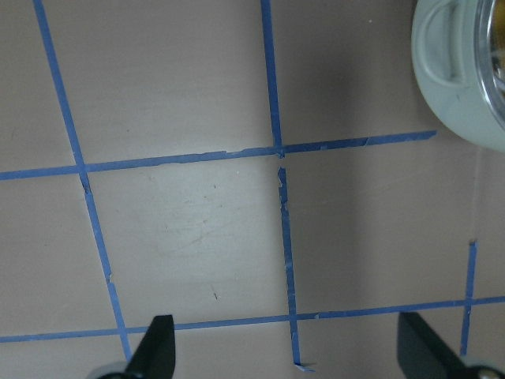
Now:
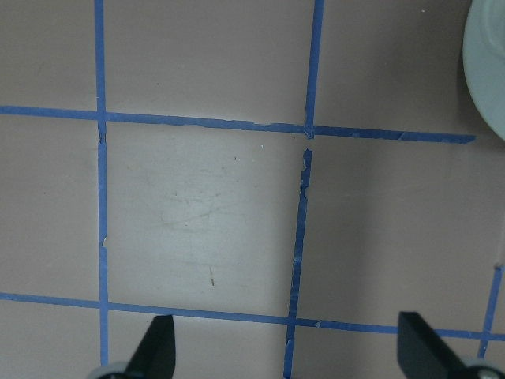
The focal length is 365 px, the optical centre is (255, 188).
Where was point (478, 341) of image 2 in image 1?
[462, 307]
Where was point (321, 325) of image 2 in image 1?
[320, 316]
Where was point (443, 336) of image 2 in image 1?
[429, 308]
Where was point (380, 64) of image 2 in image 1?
[337, 77]
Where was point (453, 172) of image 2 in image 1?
[420, 166]
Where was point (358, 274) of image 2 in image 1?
[346, 269]
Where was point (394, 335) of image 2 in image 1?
[386, 314]
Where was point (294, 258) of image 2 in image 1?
[285, 265]
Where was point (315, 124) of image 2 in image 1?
[283, 144]
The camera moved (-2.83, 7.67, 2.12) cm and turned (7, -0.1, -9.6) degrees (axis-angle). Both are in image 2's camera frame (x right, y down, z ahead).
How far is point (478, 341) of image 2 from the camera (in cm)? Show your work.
In image 1: (462, 307)
Lens distortion: small
With the camera's turn undone = (462, 307) rotated by (-7, 0.1, 9.6) degrees = (446, 394)
Parallax in y = 394 − 341 = 53 px
Pixels from centre = 394 − 188 = 206 px
Depth = (focal length × move down − pixels from centre × move ahead) ÷ parallax = (365 × 7.67 − 206 × 2.12) ÷ 53 = (2799.55 − 436.72) ÷ 53 = 2362.83 ÷ 53 = 44.6 cm
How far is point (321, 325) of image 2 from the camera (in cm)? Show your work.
In image 1: (320, 316)
Lens distortion: small
With the camera's turn undone = (320, 316) rotated by (-7, 0.1, 9.6) degrees = (297, 378)
Parallax in y = 378 − 325 = 53 px
Pixels from centre = 378 − 188 = 190 px
Depth = (focal length × move down − pixels from centre × move ahead) ÷ parallax = (365 × 7.67 − 190 × 2.12) ÷ 53 = (2799.55 − 402.8) ÷ 53 = 2396.75 ÷ 53 = 45.2 cm
